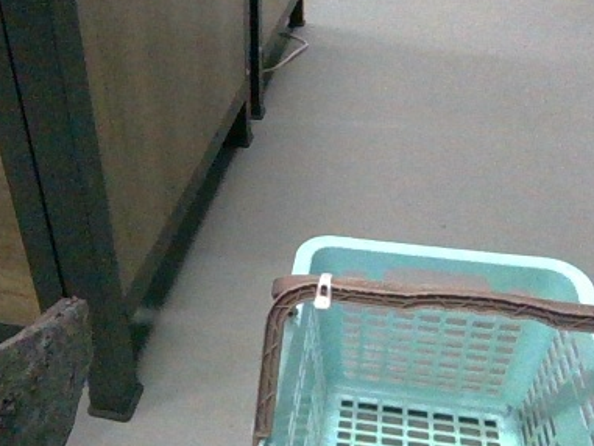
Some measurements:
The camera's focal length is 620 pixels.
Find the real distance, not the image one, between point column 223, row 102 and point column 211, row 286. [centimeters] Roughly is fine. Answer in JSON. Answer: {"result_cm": 33}
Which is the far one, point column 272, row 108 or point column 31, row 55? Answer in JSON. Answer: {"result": "point column 272, row 108"}
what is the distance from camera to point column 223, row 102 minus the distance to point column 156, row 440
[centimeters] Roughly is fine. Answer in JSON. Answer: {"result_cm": 36}
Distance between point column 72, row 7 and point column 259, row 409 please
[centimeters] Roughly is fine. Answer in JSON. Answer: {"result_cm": 33}
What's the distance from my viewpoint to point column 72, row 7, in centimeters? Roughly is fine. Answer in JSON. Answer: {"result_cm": 47}
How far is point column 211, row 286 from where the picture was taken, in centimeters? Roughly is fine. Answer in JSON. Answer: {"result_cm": 84}
